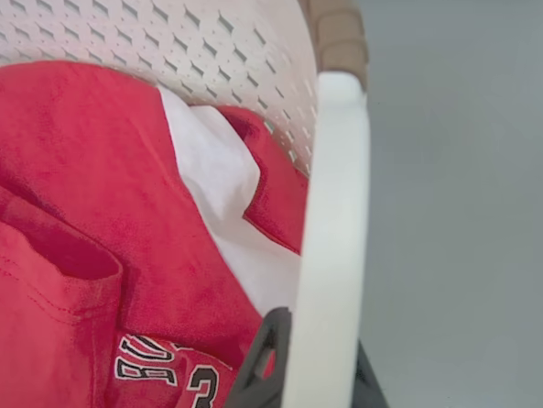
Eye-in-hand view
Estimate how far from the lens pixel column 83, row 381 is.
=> 6.1 inches
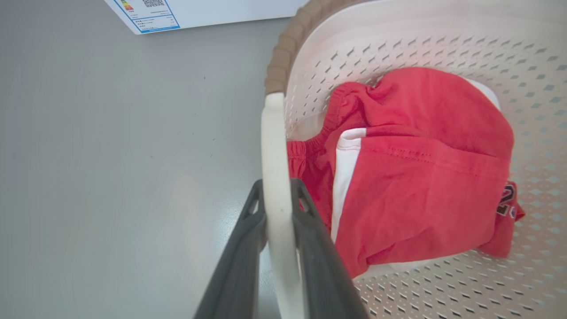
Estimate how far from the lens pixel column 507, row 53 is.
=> 7.0 inches
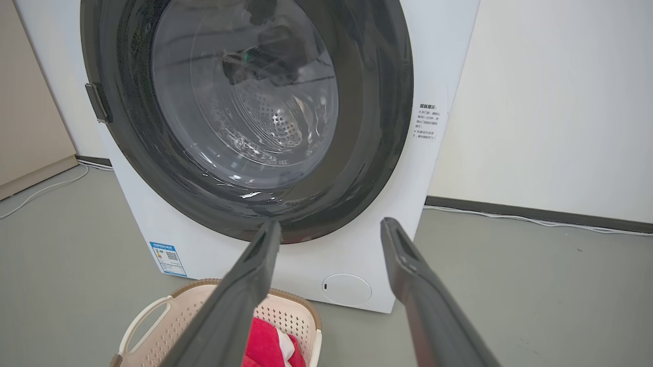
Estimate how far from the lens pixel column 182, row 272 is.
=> 25.5 inches
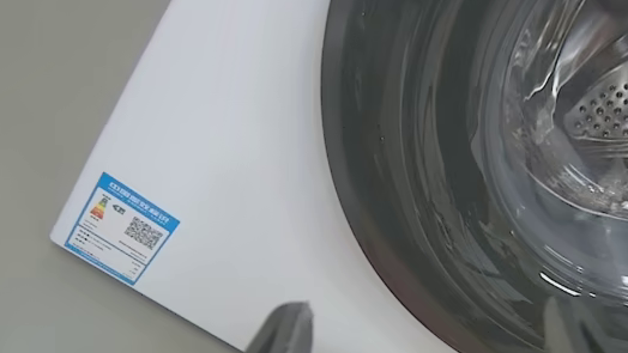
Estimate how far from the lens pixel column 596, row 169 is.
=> 16.7 inches
